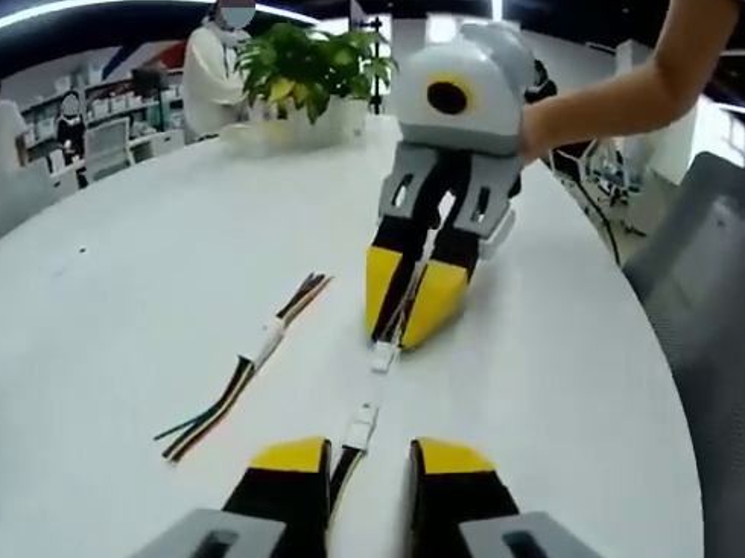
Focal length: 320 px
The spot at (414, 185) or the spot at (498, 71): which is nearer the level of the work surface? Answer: It's the spot at (414, 185).
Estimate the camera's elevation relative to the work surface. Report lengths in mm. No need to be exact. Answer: The camera is at 127 millimeters.
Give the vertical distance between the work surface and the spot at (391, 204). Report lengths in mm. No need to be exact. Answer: Its height is 62 millimeters.
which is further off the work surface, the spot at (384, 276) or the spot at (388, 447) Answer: It's the spot at (384, 276).
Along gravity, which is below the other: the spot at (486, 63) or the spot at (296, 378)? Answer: The spot at (296, 378) is lower.
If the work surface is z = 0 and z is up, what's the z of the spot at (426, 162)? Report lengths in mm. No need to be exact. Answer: Its height is 86 millimeters.
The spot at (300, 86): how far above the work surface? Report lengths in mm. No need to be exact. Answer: It's 153 millimeters up.
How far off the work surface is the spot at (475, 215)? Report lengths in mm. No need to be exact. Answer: Its height is 65 millimeters.
